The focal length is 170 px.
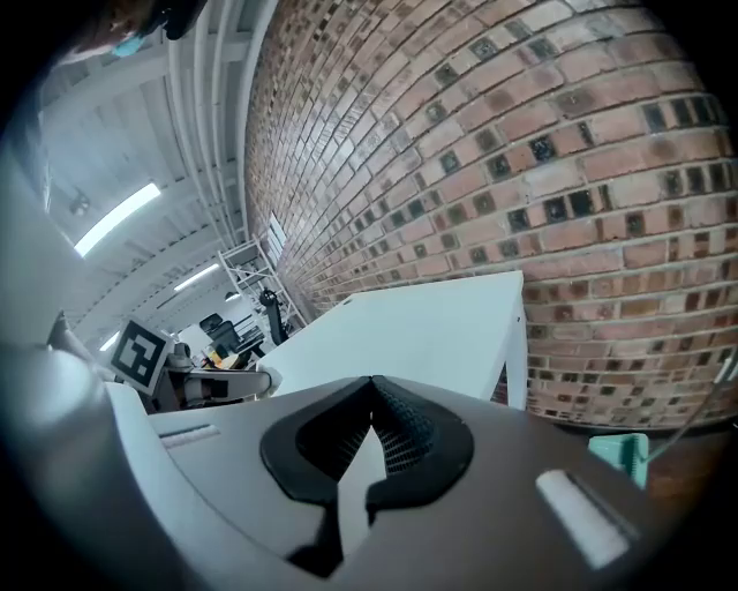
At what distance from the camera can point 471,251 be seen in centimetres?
41.1

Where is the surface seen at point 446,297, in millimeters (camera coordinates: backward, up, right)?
(-408, -14, 185)

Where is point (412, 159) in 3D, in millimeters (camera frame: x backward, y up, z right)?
(-387, 345, 107)

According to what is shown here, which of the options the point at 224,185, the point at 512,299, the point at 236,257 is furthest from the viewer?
the point at 236,257

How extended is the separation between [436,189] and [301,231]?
0.964 metres

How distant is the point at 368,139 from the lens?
0.427m

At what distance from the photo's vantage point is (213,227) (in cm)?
238.7

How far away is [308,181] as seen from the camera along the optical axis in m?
0.751

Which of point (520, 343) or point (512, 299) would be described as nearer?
point (512, 299)

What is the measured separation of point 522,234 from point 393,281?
18.54 inches

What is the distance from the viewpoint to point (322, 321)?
783 mm

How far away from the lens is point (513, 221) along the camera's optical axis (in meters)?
0.301

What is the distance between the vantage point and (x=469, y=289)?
38.3cm

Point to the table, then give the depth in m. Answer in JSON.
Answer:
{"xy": [427, 329], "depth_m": 0.332}

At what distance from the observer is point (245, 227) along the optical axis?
9.843 feet

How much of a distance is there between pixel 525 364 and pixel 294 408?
58.9cm

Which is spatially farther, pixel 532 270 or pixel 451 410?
pixel 532 270

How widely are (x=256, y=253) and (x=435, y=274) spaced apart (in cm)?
320.7
